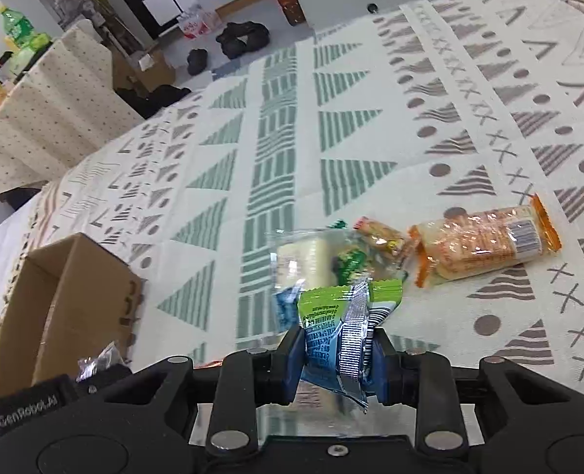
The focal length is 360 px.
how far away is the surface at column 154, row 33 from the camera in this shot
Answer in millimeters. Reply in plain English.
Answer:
The estimated depth of the surface at column 154, row 33 from the camera is 2809 mm.
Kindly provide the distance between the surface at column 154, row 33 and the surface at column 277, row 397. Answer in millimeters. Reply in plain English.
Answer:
The surface at column 277, row 397 lies at a distance from the surface at column 154, row 33 of about 3561 mm.
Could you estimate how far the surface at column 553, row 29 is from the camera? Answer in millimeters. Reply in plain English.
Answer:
Measured from the camera, the surface at column 553, row 29 is 287 mm away.
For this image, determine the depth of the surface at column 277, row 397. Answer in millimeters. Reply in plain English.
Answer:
The surface at column 277, row 397 lies at roughly 93 mm from the camera.
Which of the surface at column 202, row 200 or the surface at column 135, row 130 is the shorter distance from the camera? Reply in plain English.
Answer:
Measured from the camera, the closer of the surface at column 202, row 200 and the surface at column 135, row 130 is the surface at column 202, row 200.
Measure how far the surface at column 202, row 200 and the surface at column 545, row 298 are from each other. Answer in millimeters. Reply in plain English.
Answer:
In the real scene, the surface at column 202, row 200 and the surface at column 545, row 298 are separated by 347 mm, point to point.
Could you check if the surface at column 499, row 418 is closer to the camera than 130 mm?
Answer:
Yes
